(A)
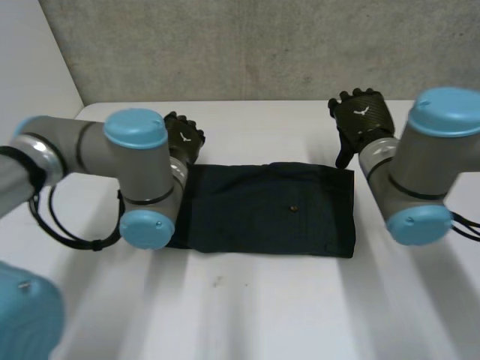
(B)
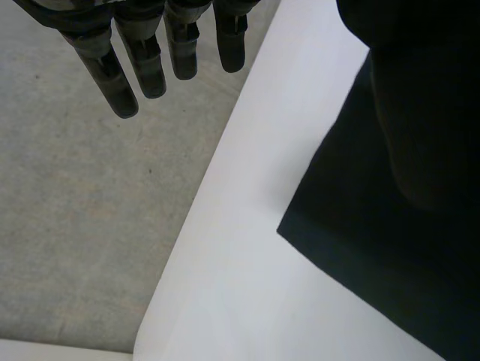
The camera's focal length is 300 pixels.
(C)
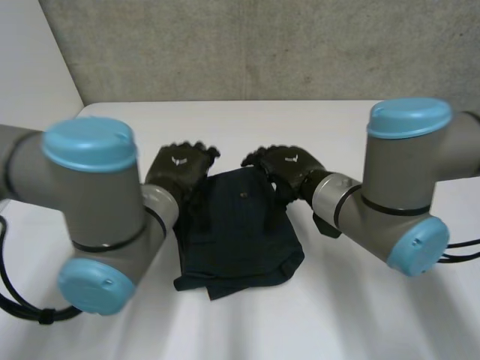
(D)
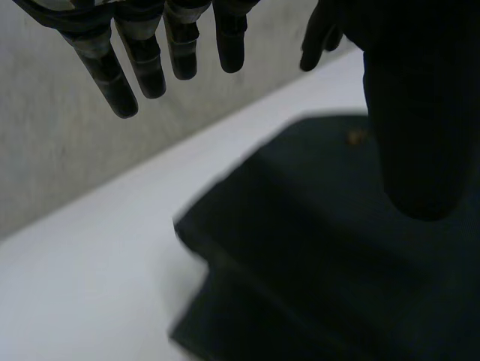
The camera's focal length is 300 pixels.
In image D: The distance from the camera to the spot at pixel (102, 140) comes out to 62.0 centimetres.
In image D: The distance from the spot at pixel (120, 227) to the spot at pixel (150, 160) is 21.1 centimetres.
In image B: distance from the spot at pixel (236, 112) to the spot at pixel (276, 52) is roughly 13.0 centimetres
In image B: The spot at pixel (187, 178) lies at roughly 58.5 centimetres from the camera.
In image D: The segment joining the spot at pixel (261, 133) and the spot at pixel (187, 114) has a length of 19.7 centimetres.
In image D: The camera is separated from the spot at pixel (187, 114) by 68.8 centimetres.
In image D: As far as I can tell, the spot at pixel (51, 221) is 57.8 centimetres from the camera.
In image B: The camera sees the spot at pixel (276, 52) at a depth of 52.0 centimetres.
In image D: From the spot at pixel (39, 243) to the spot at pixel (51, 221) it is 7.5 centimetres.
